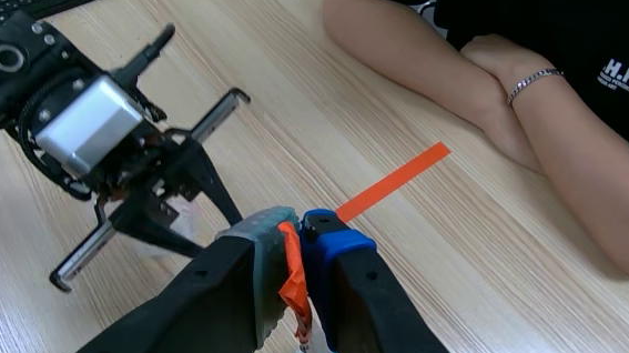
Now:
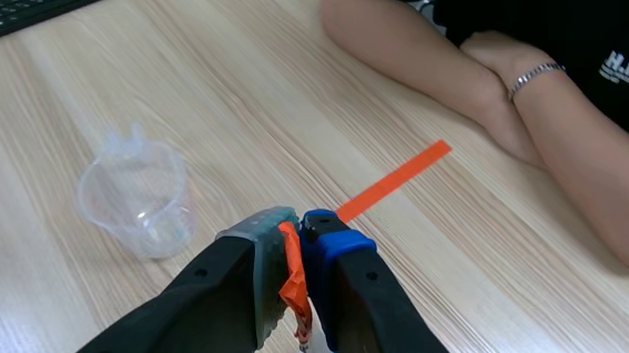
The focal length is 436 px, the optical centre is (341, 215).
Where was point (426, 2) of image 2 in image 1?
[427, 4]
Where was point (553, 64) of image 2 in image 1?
[552, 70]
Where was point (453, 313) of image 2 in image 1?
[449, 314]
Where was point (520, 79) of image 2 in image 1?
[519, 84]
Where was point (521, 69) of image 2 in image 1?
[521, 74]
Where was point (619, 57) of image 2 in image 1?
[617, 64]
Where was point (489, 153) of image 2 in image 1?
[488, 156]
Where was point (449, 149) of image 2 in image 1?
[448, 151]
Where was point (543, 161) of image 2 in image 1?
[540, 165]
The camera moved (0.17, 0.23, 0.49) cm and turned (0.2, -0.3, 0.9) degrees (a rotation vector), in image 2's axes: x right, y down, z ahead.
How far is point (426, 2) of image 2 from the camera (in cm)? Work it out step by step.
Same point in image 1: (427, 4)
Lens distortion: small
With the camera's turn undone = (427, 4) rotated by (-0.2, 0.3, -0.9) degrees = (426, 4)
Parallax in y = 4 − 2 = 2 px, too small to triangulate
Estimated depth ≈ 55.9 cm
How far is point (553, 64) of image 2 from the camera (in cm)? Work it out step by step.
Same point in image 1: (552, 70)
Lens distortion: small
With the camera's turn undone = (552, 70) rotated by (-0.2, 0.3, -0.9) degrees = (552, 68)
Parallax in y = 68 − 64 = 4 px, too small to triangulate
Estimated depth ≈ 46.5 cm
